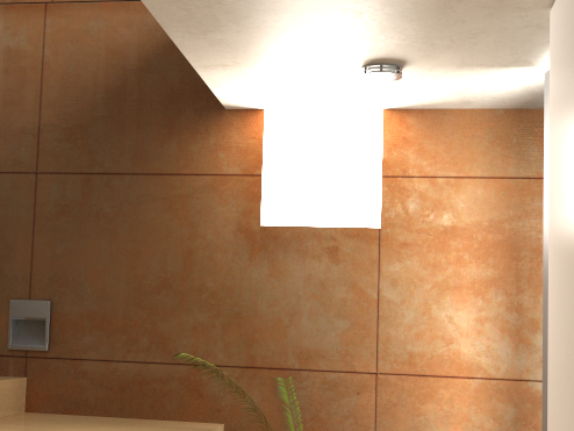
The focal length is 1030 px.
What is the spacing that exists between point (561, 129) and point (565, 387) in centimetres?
79

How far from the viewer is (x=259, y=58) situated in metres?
4.30

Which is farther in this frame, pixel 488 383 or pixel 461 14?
pixel 488 383

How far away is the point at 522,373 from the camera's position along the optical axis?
5.01 meters

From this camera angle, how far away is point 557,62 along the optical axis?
3382mm

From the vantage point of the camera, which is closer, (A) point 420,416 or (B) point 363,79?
(B) point 363,79

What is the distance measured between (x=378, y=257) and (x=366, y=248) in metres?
0.07

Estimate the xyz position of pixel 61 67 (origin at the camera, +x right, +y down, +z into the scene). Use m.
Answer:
(-1.21, -0.79, 5.44)

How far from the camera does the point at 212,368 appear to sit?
517cm

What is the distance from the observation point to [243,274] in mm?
5206

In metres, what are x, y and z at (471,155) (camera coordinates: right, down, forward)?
(0.90, -0.30, 5.15)

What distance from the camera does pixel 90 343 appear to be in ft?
17.2

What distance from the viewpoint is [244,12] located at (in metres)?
3.67

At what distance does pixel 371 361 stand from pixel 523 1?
2156mm

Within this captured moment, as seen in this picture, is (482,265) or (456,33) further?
(482,265)

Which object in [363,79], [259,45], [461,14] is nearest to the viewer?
[461,14]

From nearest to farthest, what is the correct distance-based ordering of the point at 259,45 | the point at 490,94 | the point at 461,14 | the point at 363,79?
the point at 461,14 → the point at 259,45 → the point at 363,79 → the point at 490,94

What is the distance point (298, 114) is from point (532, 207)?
4.15 feet

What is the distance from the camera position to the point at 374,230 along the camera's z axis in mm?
5161

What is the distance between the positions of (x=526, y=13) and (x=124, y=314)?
8.54ft

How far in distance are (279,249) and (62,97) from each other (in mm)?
1424

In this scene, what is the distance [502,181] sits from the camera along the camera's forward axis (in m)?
5.12

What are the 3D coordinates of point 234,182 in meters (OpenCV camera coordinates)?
(-0.27, -0.17, 5.26)
